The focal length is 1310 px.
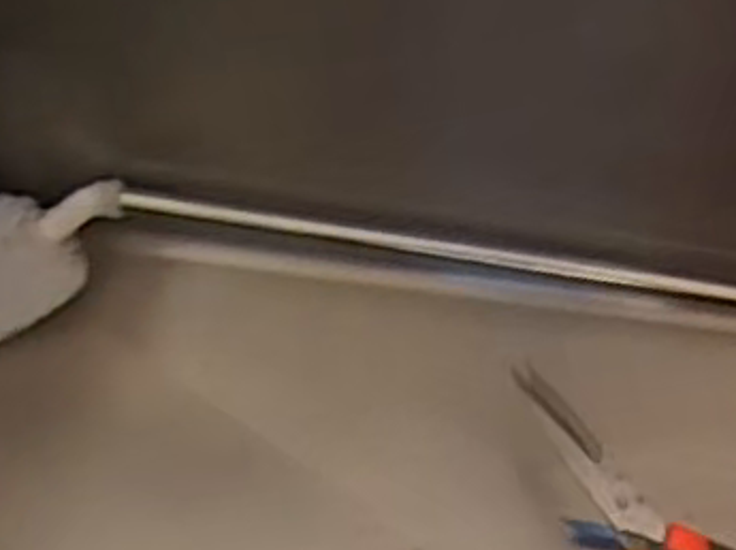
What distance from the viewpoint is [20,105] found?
769 millimetres

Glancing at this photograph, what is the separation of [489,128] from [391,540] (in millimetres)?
324

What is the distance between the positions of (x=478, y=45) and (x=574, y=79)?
0.230ft

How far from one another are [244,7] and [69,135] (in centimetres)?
15.2

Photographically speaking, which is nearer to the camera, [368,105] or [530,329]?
[530,329]

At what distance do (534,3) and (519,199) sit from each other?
0.14m

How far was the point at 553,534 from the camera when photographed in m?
0.72

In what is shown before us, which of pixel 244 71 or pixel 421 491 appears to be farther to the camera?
pixel 244 71

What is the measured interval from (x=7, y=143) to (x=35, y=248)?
8.2cm

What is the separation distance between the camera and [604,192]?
0.90 metres

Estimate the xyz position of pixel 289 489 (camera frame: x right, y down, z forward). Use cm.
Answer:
(-4.3, 11.7, 72.2)

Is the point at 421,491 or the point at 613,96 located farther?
the point at 613,96

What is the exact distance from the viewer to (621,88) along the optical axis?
884 mm

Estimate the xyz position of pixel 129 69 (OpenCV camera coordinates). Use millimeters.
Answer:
(-150, -130, 831)

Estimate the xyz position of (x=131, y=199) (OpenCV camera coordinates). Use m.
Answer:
(-0.128, -0.041, 0.718)

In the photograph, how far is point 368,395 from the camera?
0.73 m

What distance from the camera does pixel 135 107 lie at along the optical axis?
2.769 ft

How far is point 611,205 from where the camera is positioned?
0.90 m

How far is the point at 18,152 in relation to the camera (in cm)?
77.5

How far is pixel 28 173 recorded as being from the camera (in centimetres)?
78.6

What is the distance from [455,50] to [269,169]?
15.2 cm
